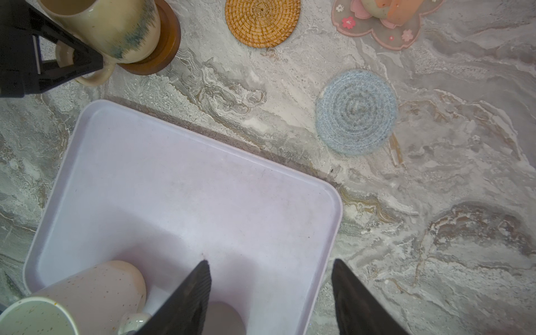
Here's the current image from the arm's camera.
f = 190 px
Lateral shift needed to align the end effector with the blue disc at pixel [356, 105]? 11.5 cm to the right
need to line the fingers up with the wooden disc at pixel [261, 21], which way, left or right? left
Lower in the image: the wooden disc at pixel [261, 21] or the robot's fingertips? the robot's fingertips
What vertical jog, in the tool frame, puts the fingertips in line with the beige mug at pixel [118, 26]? 12.1 cm up
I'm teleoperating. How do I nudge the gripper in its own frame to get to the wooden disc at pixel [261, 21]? 1.2 cm to the left; 13.7 cm up; 26.0 cm forward
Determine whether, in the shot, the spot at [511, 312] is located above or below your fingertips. below
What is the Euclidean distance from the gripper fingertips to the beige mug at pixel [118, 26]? 26.9 cm
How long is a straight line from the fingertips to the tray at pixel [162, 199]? 22.3 cm
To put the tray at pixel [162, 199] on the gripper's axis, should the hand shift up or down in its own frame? down
